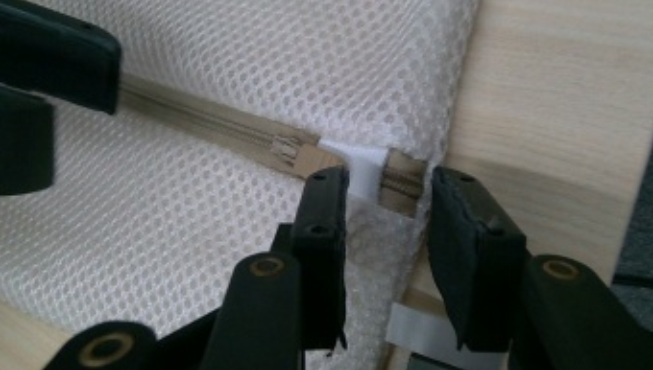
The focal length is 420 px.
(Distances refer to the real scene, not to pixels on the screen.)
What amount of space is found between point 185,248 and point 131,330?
87mm

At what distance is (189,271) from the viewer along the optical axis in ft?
0.441

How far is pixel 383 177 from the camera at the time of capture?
0.334 feet

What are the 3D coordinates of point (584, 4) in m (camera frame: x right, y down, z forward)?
(0.070, -0.049, 0.108)

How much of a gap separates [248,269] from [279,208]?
0.053 metres

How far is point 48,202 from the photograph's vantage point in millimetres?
166

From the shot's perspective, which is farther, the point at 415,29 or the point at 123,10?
the point at 123,10

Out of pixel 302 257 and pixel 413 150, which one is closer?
pixel 302 257

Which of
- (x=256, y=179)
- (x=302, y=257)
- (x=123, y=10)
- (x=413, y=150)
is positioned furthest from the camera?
(x=123, y=10)

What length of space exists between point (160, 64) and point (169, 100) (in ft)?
0.046

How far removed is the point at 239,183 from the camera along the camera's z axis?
0.129 meters

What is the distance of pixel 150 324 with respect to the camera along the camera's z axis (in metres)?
0.137

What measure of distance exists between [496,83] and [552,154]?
25mm

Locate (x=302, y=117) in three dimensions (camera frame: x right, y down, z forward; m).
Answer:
(-0.007, -0.019, 0.119)

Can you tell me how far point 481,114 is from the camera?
0.116m

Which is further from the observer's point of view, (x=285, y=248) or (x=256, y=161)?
(x=256, y=161)

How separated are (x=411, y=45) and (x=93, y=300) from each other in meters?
0.136

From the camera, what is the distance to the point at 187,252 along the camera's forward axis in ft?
0.453

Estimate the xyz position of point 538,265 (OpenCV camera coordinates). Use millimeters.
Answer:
(34, 13, 65)

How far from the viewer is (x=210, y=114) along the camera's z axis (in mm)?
144

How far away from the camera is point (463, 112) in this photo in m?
0.118

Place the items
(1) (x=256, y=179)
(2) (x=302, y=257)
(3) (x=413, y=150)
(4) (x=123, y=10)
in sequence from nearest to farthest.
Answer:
1. (2) (x=302, y=257)
2. (3) (x=413, y=150)
3. (1) (x=256, y=179)
4. (4) (x=123, y=10)
